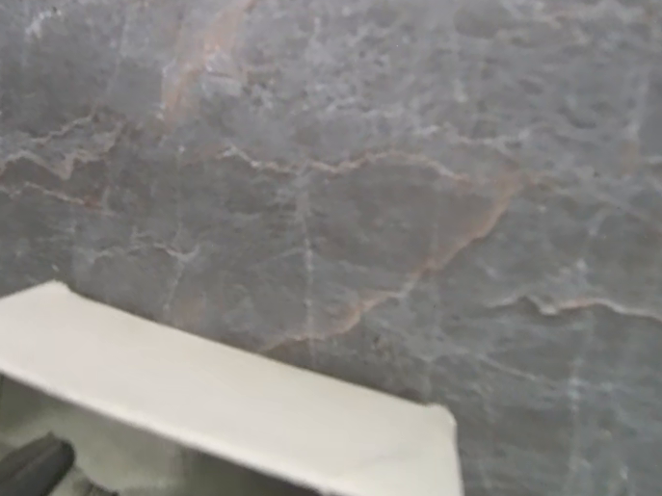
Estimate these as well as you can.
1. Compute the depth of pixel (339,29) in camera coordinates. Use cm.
Along the camera's viewing axis, pixel (339,29) is 10.2 centimetres out.
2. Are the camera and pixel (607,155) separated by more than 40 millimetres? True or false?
true
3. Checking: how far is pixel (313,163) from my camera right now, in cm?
The range from the camera to pixel (313,163) is 10.6 centimetres.
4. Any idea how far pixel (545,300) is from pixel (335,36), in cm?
distance from pixel (545,300) to pixel (335,36) is roughly 4.9 centimetres
